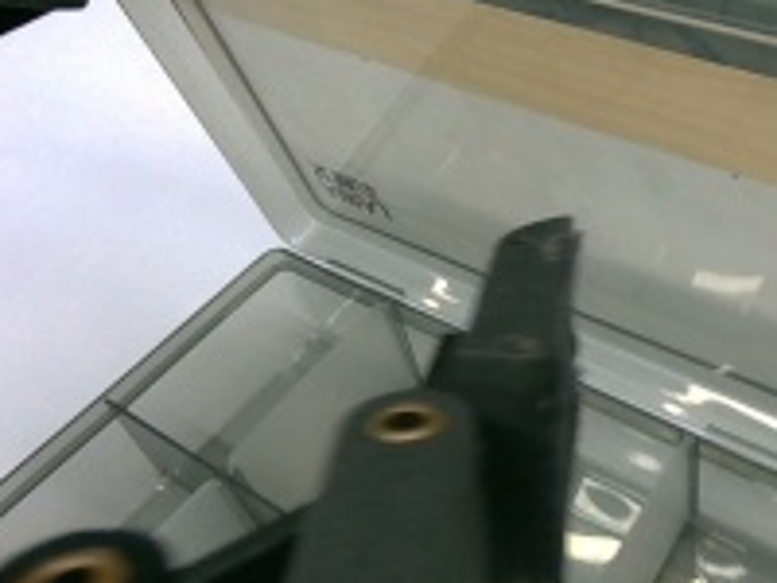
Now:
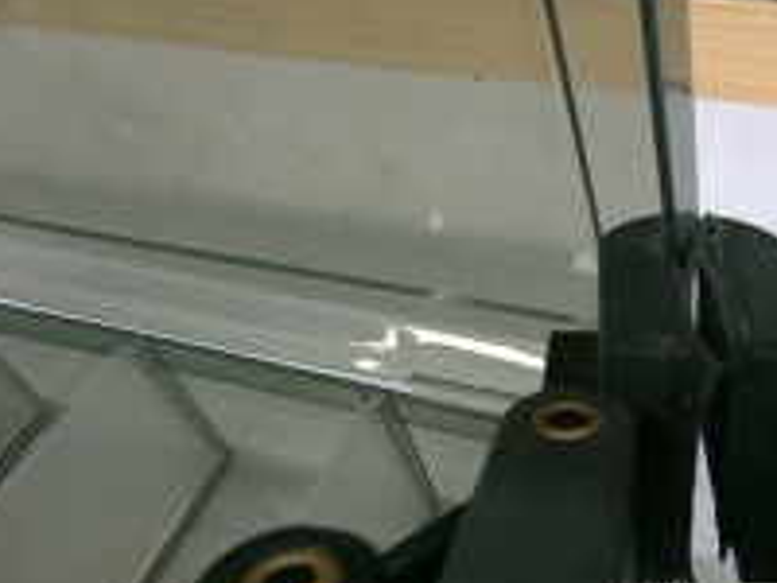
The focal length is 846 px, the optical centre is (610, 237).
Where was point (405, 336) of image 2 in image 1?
[701, 394]
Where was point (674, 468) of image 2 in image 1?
on the gripper
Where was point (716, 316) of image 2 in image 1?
on the gripper
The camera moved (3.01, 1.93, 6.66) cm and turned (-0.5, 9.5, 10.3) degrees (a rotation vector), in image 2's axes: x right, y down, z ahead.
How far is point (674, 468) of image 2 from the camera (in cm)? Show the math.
Same point in image 1: it moves with the camera, so can't triangulate
Depth ≈ 7.7 cm
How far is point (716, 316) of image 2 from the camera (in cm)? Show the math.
Same point in image 1: it moves with the camera, so can't triangulate
Depth ≈ 8.6 cm
